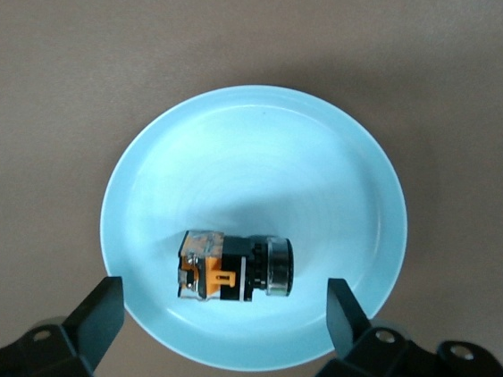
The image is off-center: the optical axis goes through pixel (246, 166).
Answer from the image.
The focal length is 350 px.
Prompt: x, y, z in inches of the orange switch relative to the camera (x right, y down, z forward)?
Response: -0.4, 2.2, 7.7

